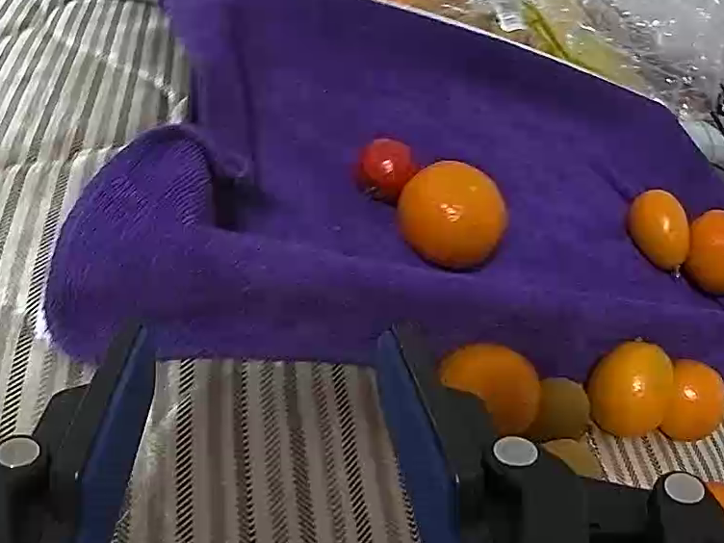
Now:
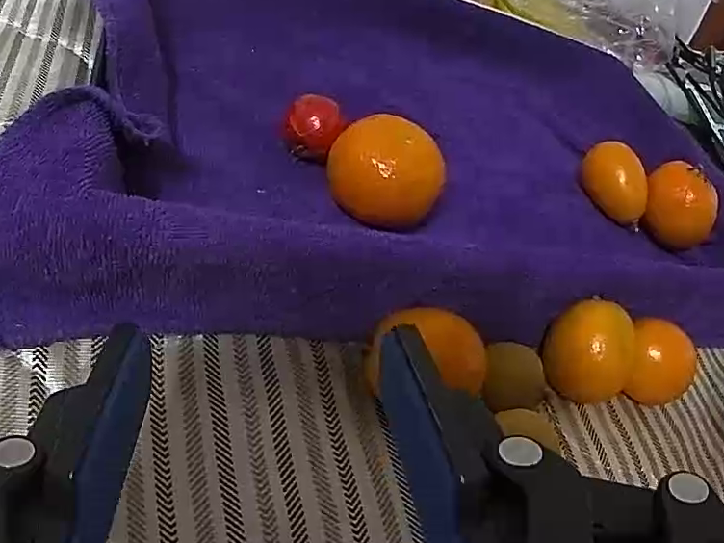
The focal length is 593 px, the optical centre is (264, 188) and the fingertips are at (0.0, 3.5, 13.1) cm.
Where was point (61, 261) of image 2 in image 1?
[162, 289]
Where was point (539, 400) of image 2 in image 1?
[583, 432]
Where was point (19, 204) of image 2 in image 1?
[123, 234]
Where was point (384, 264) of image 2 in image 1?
[450, 302]
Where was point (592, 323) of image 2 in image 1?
[634, 363]
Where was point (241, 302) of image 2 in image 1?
[320, 333]
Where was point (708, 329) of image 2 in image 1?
out of view
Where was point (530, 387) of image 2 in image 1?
[576, 420]
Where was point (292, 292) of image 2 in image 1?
[366, 325]
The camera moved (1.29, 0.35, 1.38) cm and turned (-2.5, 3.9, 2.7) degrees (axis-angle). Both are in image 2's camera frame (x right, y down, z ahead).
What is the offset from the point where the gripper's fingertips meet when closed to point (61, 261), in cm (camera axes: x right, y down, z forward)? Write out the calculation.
Same point in image 1: (162, 289)
Lens distortion: too large to triangulate
Estimated depth ≈ 13.6 cm
Right of the camera ≈ -4.9 cm
Down from the camera ≈ 1.8 cm
From the fingertips = (right, down, depth) - fingertips = (-4.9, 1.8, 13.6) - (0.0, 3.5, 13.1) = (-4.9, -1.7, 0.5) cm
Would the fingertips close on that exact spot? maybe
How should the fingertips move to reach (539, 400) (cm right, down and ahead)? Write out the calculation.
Same point in image 1: (583, 432)
Lens distortion: too large to triangulate
Estimated depth ≈ 15.8 cm
Right of the camera ≈ 8.3 cm
Down from the camera ≈ 6.5 cm
From the fingertips = (right, down, depth) - fingertips = (8.3, 6.5, 15.8) - (0.0, 3.5, 13.1) = (8.3, 3.0, 2.7) cm
Would the fingertips close on that exact spot? no
